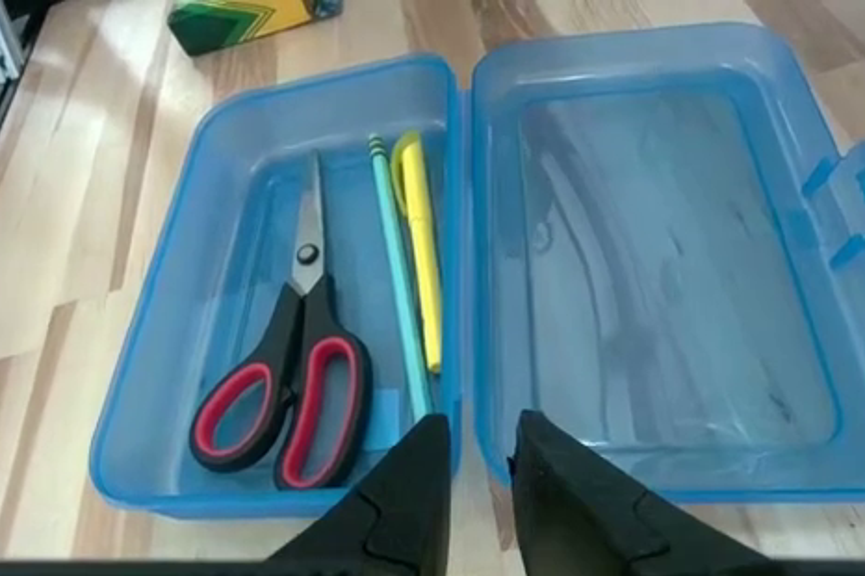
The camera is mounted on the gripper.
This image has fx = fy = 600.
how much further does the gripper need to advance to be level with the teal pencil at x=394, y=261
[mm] 165 mm
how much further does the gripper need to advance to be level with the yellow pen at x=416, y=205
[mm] 184 mm
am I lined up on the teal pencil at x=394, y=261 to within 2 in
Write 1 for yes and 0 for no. 1
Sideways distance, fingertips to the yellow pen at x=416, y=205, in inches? Left 0.4 in
